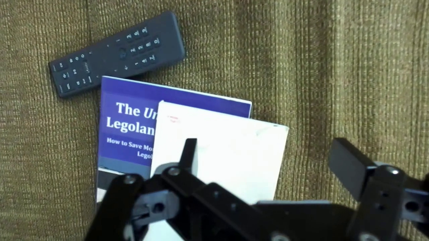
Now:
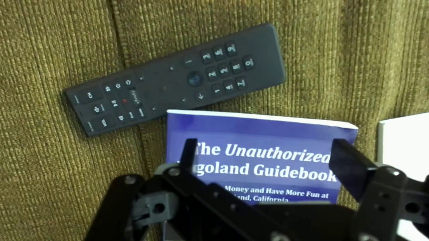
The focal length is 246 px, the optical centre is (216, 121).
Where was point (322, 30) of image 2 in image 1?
[221, 19]
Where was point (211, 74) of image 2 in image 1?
[132, 50]
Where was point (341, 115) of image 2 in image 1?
[243, 94]
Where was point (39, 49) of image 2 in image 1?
[39, 33]
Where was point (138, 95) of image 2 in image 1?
[88, 66]
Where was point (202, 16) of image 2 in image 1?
[136, 10]
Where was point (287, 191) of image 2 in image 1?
hidden
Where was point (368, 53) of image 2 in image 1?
[256, 37]
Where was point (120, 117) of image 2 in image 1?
[78, 82]
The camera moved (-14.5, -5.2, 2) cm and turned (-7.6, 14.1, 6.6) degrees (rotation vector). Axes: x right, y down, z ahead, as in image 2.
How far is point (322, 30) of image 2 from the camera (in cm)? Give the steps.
In image 1: (221, 19)
Lens distortion: small
With the camera's turn undone = (221, 19) rotated by (7.6, -14.1, -6.6) degrees = (143, -22)
Parallax in x = 143 − 322 = -179 px
Pixels from centre = 143 − 216 = -73 px
Depth = (focal length × move right − pixels from centre × move ahead) ÷ parallax = (246 × (-14.5) − (-73) × 2) ÷ (-179) = (-3567 − (-146)) ÷ (-179) = -3421 ÷ (-179) = 19.1 cm
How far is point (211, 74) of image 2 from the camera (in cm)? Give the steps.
In image 1: (132, 50)
Lens distortion: small
With the camera's turn undone = (132, 50) rotated by (7.6, -14.1, -6.6) degrees = (38, 17)
Parallax in x = 38 − 211 = -173 px
Pixels from centre = 38 − 216 = -178 px
Depth = (focal length × move right − pixels from centre × move ahead) ÷ parallax = (246 × (-14.5) − (-178) × 2) ÷ (-173) = (-3567 − (-356)) ÷ (-173) = -3211 ÷ (-173) = 18.6 cm
